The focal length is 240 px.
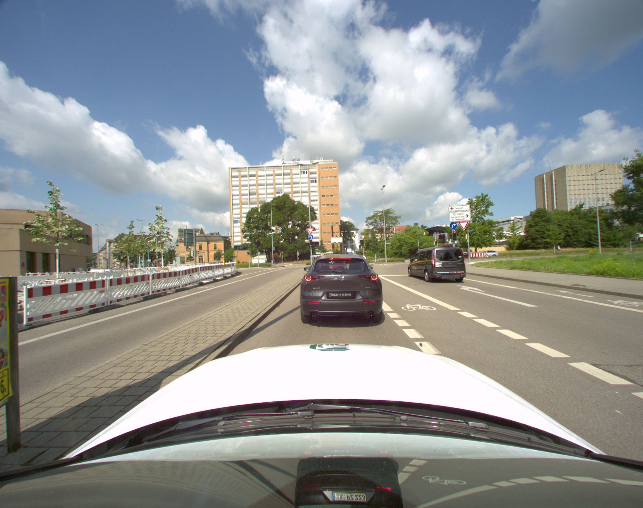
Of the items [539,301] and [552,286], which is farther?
[552,286]

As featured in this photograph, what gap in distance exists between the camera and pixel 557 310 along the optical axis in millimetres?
6036

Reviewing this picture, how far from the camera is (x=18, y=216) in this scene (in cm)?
2481

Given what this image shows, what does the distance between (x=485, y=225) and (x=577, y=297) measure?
57.1 m

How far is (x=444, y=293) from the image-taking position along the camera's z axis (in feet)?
28.9

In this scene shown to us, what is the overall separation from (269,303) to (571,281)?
12493mm

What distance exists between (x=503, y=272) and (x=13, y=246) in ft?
117

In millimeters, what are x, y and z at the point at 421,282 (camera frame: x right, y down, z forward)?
(4900, 1525, 12363)

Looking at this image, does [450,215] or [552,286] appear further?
[450,215]

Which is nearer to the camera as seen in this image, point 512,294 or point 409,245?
point 512,294

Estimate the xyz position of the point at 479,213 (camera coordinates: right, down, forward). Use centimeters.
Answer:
(3812, -959, 5989)

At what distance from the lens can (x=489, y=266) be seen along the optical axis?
61.8ft

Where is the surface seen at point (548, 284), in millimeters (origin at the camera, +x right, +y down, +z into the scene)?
(9565, 1348, 10341)

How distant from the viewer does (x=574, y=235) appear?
64.2 m

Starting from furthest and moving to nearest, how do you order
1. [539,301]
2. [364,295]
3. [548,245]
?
[548,245] → [539,301] → [364,295]

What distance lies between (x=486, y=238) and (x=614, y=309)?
5084 cm

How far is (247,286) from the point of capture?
12.8 meters

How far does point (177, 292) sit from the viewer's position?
11.9m

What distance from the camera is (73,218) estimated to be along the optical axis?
12890 mm

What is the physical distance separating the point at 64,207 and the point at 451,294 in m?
19.3

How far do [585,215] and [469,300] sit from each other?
90683 millimetres

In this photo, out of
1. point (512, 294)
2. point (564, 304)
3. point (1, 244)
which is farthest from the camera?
point (1, 244)

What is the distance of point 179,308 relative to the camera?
768cm
